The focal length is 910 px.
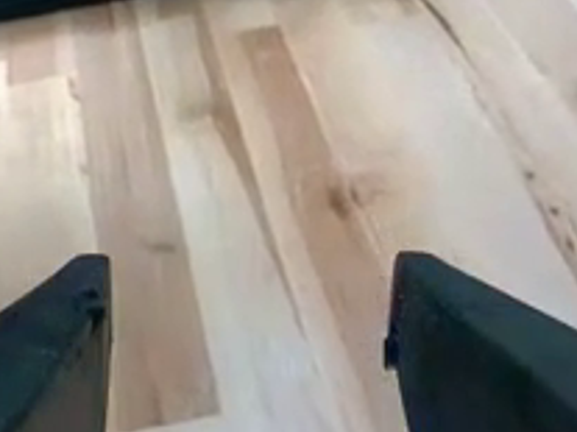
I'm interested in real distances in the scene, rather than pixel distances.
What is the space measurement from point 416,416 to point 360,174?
1.249 ft

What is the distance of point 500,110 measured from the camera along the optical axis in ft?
1.67

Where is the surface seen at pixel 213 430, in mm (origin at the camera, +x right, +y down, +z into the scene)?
(-33, 88, 382)

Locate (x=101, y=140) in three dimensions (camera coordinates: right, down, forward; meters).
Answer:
(-0.107, -0.043, 0.506)

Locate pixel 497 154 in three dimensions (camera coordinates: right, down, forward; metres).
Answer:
(0.107, -0.033, 0.486)

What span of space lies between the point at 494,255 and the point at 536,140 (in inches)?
3.36

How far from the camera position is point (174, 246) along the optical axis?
17.75 inches

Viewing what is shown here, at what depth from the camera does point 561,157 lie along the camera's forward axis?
0.48 meters

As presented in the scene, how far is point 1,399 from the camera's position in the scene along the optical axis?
0.07m

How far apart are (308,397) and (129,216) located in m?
0.14

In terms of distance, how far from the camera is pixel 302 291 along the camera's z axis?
430 mm

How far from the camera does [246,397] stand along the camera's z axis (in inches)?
15.48

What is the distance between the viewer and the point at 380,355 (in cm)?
40.5

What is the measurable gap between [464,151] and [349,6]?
0.485 ft

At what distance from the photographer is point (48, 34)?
57.7 cm

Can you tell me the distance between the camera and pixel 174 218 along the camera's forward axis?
0.46m
